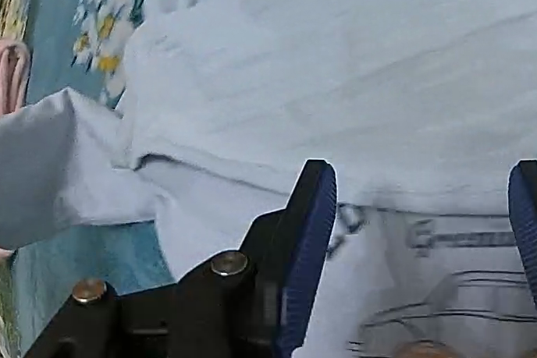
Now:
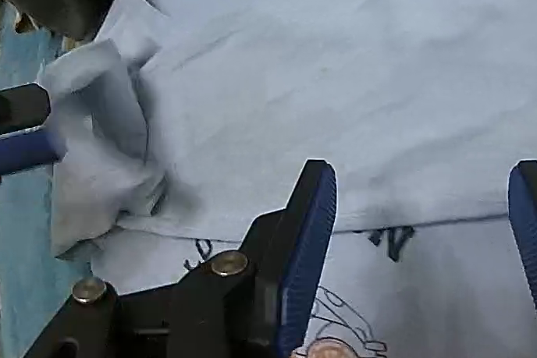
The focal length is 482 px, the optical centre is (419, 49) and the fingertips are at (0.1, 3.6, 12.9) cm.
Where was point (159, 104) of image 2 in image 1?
[301, 15]
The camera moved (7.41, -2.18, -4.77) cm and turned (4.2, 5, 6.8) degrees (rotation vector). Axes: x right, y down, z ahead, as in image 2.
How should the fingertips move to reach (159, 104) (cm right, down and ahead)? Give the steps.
Match in image 1: (301, 15)
Lens distortion: too large to triangulate
Depth ≈ 22.6 cm
Right of the camera ≈ -13.7 cm
Down from the camera ≈ 2.9 cm
Offset = (right, down, depth) - fingertips = (-13.7, 2.9, 22.6) - (0.1, 3.6, 12.9) = (-13.8, -0.7, 9.7) cm
Would the fingertips close on that exact spot? no
